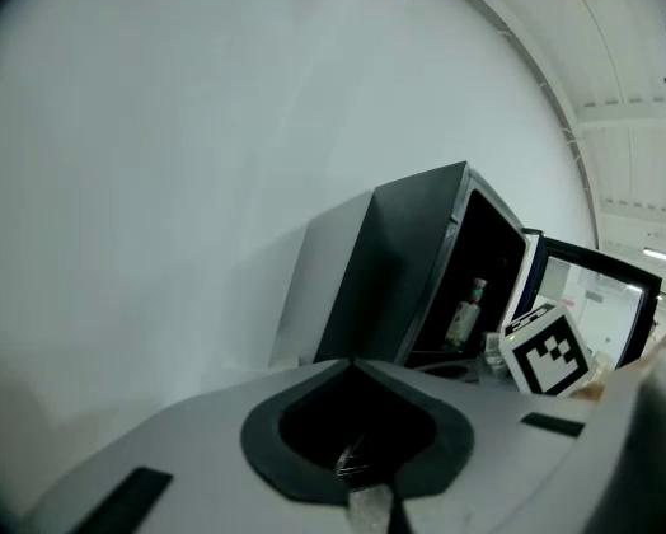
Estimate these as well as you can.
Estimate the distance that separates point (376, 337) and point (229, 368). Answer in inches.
18.4

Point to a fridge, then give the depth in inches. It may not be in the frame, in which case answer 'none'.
(380, 276), 17.2 inches

